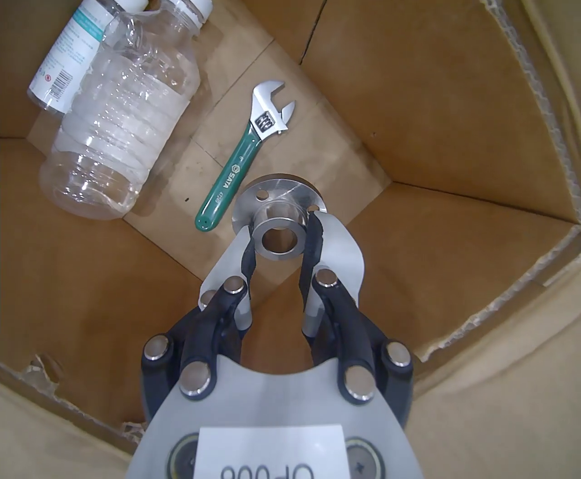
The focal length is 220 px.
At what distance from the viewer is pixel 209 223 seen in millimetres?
209

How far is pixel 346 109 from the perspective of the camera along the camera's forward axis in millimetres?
175

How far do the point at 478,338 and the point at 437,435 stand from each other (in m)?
0.048

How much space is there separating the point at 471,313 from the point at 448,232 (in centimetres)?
5.6

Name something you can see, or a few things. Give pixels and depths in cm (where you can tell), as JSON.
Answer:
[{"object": "clear plastic bottle", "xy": [119, 131]}, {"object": "metal flange", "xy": [277, 214], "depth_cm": 11.8}, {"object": "smaller white-labelled bottle", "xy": [72, 50], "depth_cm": 13.1}, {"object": "green-handled wrench", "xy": [240, 158], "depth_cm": 19.3}]

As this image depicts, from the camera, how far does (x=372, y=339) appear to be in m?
0.072

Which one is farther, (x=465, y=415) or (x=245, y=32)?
(x=245, y=32)

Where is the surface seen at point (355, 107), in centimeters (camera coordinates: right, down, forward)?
(5.5, -9.3, 16.0)

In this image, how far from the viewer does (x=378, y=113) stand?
143 mm

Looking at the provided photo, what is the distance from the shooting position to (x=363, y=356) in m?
0.062

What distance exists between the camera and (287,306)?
212mm

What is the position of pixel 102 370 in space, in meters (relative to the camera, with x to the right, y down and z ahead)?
(-0.105, 0.082, 0.117)

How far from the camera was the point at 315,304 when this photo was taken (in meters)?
0.082

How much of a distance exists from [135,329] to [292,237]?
0.131m

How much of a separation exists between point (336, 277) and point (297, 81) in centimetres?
17.5

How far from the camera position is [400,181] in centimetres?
20.0

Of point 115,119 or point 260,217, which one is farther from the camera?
point 115,119

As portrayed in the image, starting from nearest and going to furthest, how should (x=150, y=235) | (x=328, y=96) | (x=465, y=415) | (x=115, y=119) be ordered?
1. (x=465, y=415)
2. (x=115, y=119)
3. (x=328, y=96)
4. (x=150, y=235)
